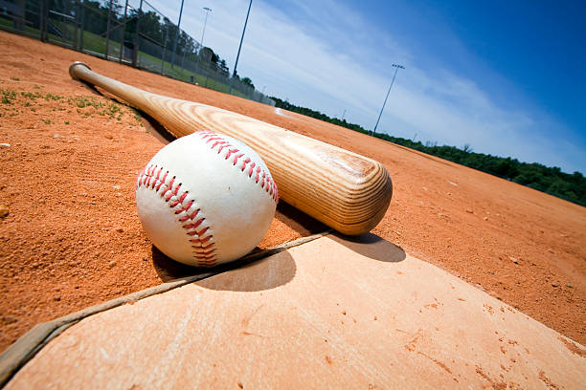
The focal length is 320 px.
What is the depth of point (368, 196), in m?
0.225
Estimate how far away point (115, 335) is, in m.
0.127
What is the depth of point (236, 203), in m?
0.166
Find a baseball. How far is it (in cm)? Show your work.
Location: (206, 199)
Endpoints: (136, 205), (277, 194)
Apparent size = sqrt((277 - 136)**2 + (205 - 194)**2) = 141 px
Real size ~ 7.4 cm
Depth = focal length * real size / apparent size = 320 * 7.4 / 141 = 16.8 cm
